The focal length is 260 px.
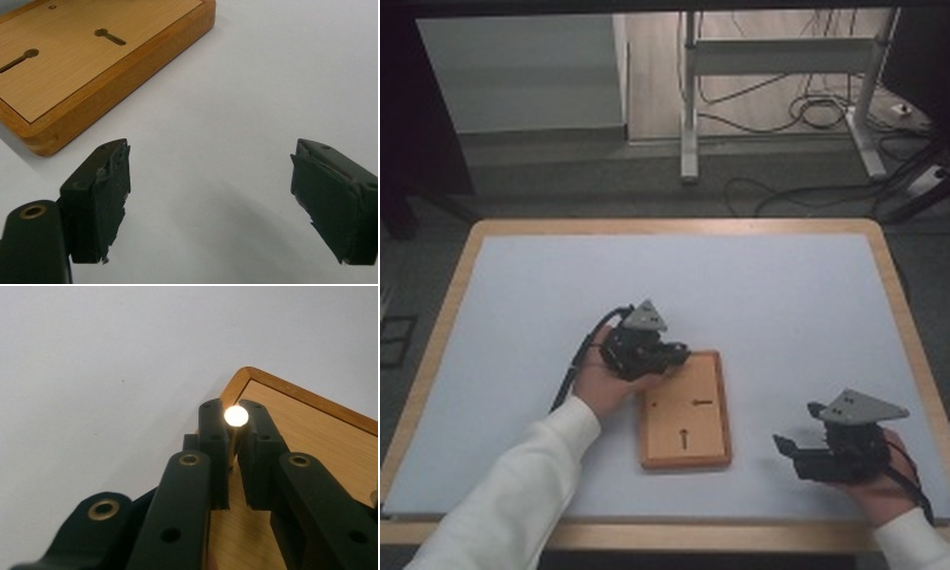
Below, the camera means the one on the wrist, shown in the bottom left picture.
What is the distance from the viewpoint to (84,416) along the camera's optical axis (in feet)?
0.497

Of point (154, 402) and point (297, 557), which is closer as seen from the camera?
point (297, 557)

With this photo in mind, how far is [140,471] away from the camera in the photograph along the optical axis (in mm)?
135

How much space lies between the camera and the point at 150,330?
0.190 m

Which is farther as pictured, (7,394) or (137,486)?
(7,394)

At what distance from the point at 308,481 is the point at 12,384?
173 mm

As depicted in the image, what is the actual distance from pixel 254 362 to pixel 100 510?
0.146 metres

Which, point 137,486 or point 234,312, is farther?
point 234,312

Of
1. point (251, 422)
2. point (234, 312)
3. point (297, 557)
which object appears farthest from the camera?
point (234, 312)

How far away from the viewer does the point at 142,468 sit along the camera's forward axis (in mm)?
136

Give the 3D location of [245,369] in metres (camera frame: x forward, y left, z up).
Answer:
(0.140, -0.031, 0.032)

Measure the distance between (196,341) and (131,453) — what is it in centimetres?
9.5

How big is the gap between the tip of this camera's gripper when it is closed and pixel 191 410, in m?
0.050

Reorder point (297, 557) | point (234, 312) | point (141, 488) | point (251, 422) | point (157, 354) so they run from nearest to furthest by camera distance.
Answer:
1. point (297, 557)
2. point (251, 422)
3. point (141, 488)
4. point (157, 354)
5. point (234, 312)

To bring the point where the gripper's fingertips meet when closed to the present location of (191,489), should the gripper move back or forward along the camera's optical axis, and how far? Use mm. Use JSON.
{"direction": "back", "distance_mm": 43}

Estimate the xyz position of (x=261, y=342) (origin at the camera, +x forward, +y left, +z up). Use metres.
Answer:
(0.186, -0.054, 0.064)

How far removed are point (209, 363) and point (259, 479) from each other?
0.364 ft

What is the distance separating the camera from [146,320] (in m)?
0.195

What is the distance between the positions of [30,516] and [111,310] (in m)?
0.151

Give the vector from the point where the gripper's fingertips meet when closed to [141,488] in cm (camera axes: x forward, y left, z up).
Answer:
(2.4, 3.8, -3.4)

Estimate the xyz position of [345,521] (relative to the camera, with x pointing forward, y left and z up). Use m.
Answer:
(0.051, -0.033, -0.020)

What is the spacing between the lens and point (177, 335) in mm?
188

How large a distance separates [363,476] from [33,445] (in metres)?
0.163

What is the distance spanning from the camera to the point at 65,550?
52 millimetres

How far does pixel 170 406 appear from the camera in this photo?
156mm

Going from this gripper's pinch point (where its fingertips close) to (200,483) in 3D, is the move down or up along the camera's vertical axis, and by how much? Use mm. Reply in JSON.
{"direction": "down", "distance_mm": 19}

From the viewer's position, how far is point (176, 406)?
15.6cm
